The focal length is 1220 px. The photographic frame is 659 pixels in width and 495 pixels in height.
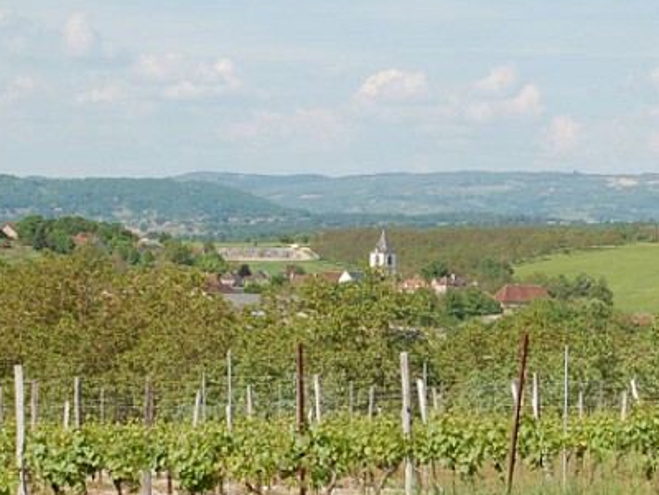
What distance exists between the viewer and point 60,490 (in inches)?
613

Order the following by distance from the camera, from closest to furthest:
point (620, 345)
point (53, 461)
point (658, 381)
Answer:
point (53, 461), point (658, 381), point (620, 345)

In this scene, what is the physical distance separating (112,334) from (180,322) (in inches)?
125

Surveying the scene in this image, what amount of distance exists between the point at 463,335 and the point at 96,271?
13.0m

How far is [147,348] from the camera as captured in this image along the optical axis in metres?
34.8

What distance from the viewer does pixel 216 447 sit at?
15243 millimetres

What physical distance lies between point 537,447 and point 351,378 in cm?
1677

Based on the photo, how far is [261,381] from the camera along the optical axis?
102 ft

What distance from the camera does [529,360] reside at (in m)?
33.3

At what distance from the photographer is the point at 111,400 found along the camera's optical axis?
32503 mm

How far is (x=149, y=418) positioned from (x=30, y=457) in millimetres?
4896

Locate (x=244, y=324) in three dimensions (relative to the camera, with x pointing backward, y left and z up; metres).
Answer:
(-38.17, 2.63, -2.39)

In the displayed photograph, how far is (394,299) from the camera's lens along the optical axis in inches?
1397

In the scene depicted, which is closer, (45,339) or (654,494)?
(654,494)

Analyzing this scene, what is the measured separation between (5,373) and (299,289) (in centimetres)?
908

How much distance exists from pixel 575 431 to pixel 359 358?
16238 mm

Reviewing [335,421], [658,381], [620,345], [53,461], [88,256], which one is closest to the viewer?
[53,461]

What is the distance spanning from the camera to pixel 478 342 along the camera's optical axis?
4227cm

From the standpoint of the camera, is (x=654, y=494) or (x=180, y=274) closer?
(x=654, y=494)

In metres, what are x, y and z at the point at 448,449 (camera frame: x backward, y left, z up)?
(-15.20, -1.50, -2.54)

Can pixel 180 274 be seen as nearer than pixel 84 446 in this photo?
No

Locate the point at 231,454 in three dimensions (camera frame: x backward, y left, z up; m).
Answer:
(-15.09, 1.21, -2.55)

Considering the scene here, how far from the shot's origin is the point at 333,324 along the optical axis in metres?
34.1
